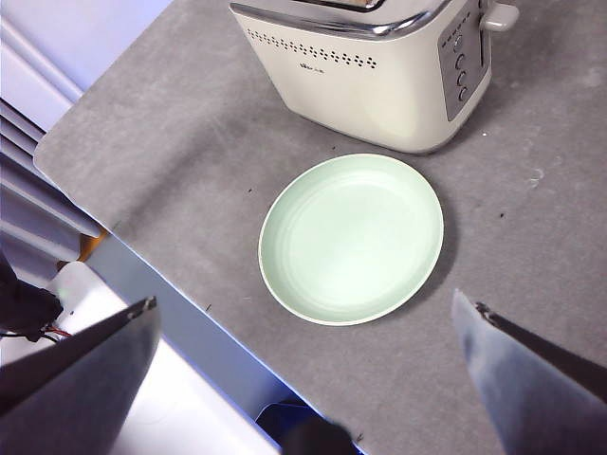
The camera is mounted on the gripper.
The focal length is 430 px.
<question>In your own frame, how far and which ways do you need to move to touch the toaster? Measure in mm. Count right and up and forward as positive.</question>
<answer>72, 62, 280</answer>
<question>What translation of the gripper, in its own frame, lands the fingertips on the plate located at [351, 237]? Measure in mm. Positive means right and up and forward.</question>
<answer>44, -106, 310</answer>
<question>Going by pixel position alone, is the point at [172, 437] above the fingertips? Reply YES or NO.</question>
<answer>NO</answer>
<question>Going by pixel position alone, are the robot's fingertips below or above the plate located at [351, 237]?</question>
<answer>below</answer>
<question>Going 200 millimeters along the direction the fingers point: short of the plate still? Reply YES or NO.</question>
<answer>YES</answer>
